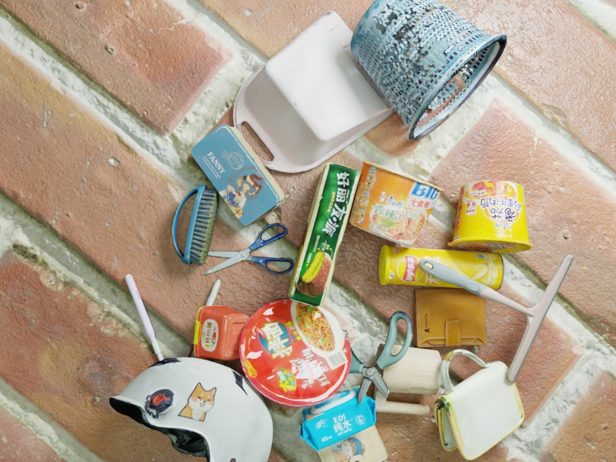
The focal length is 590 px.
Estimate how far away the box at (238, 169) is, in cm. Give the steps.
Opposite edges: (208, 133), (266, 213)
Actual span across the line of sight ≈ 17.3 cm
Span in the image = sqrt((266 - 208)^2 + (213 - 133)^2) = 99 px
Depth = focal length * actual span / span in the image = 590 * 17.3 / 99 = 103.1 cm
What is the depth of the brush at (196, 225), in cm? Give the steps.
Opposite edges: (201, 184), (186, 264)
Actual span across the line of sight ≈ 14.3 cm
Span in the image = sqrt((201 - 186)^2 + (264 - 184)^2) = 81 px
Depth = focal length * actual span / span in the image = 590 * 14.3 / 81 = 104.2 cm
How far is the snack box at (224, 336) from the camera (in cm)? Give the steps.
Opposite edges: (196, 318), (249, 318)
Actual span across the line of sight ≈ 9.2 cm
Span in the image = 249 - 196 = 53 px
Depth = focal length * actual span / span in the image = 590 * 9.2 / 53 = 102.4 cm
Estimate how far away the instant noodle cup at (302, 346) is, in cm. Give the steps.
Opposite edges: (239, 352), (351, 352)
Actual span across the line of sight ≈ 19.3 cm
Span in the image = 351 - 239 = 112 px
Depth = focal length * actual span / span in the image = 590 * 19.3 / 112 = 101.7 cm
